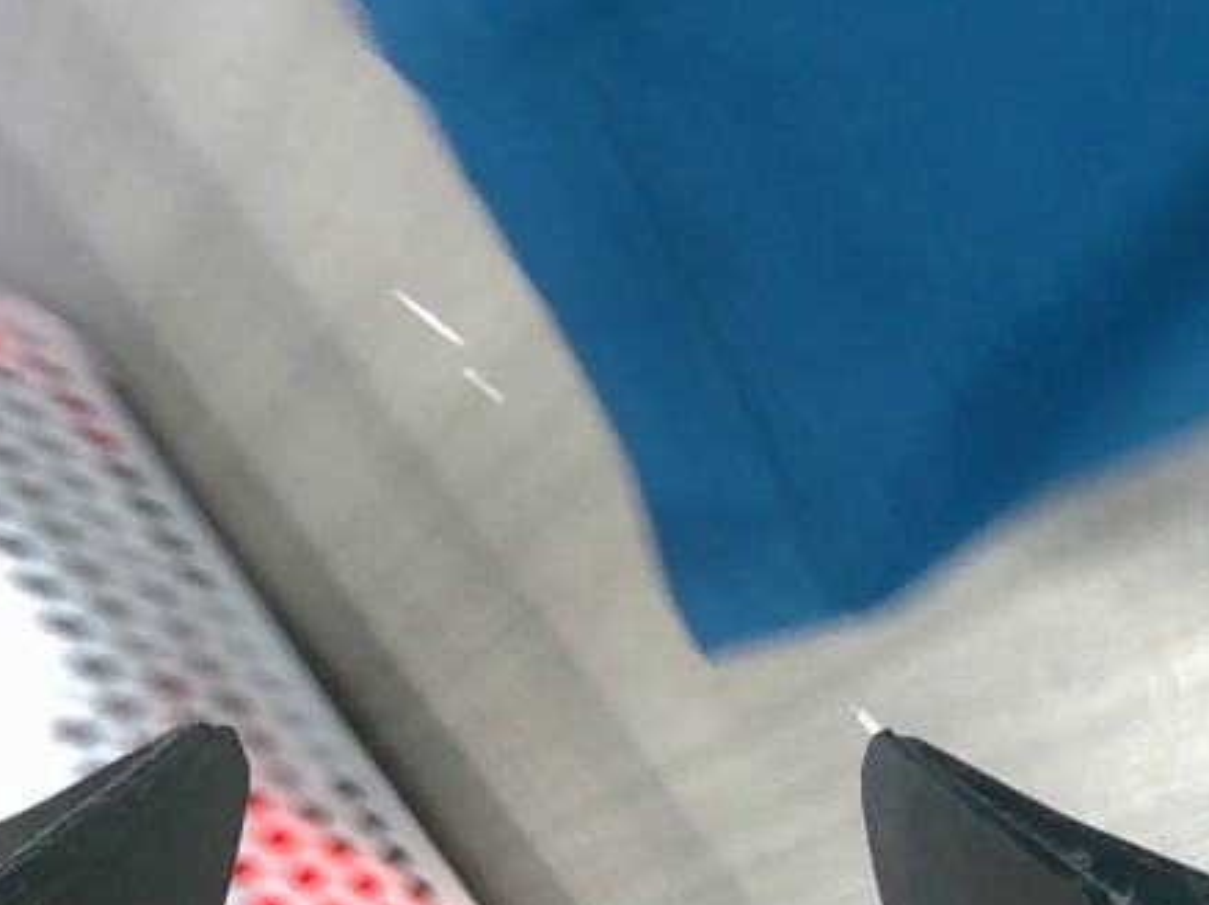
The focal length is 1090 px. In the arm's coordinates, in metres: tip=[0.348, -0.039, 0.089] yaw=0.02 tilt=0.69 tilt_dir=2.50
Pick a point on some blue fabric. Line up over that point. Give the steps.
Blue fabric: pixel (895, 235)
Going straight down, the gripper lands at: (768, 563)
Error right in the picture ≈ 0.016 m
Error up in the picture ≈ 0.061 m
Picture right, in the arm's axes = (cos(yaw), sin(yaw)) = (cos(0.02), sin(0.02)) = (1.000, 0.020)
Picture up, in the arm's axes = (-sin(yaw), cos(yaw)) = (-0.020, 1.000)
Move = error right · picture right + error up · picture up = 0.016 · (1.000, 0.020) + 0.061 · (-0.020, 1.000) = (0.015, 0.061) m
Target = tip + move = (0.348, -0.039) + (0.015, 0.061) = (0.363, 0.022) m
Length of the move = √(0.015² + 0.061²) = 0.063 m
Lined up before the move (within 0.02 m)? 0.063 ≥ 0.02, so no
